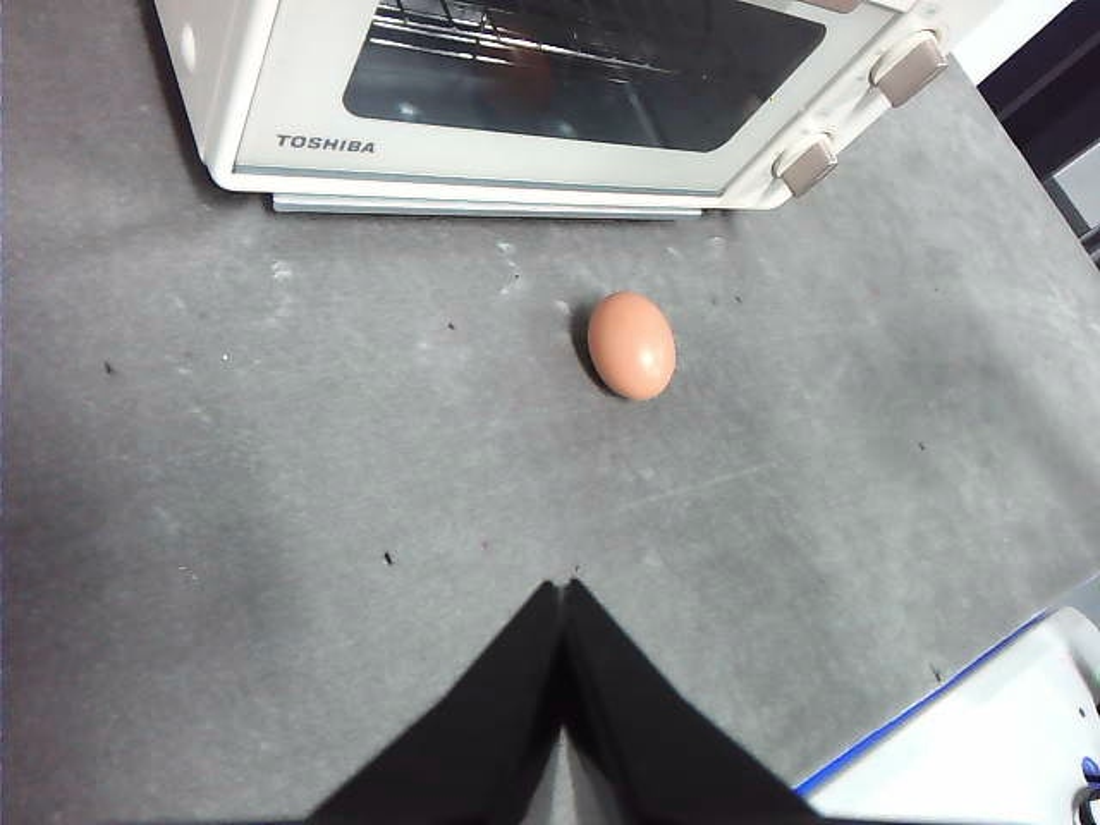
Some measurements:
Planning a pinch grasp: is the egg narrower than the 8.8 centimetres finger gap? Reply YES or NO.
YES.
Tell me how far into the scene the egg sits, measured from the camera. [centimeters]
39.5
